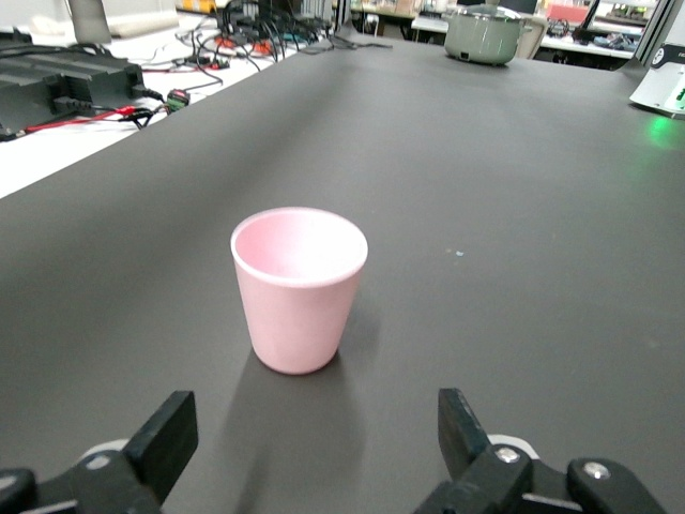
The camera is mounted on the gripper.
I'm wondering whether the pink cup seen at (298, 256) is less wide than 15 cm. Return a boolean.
true
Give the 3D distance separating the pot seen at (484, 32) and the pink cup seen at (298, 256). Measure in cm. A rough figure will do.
About 136 cm apart.
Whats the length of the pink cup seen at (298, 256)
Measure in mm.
It's 101 mm long.
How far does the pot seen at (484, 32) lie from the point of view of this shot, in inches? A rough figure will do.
It's 52 in away.
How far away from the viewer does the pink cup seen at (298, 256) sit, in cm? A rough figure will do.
The depth is 27 cm.
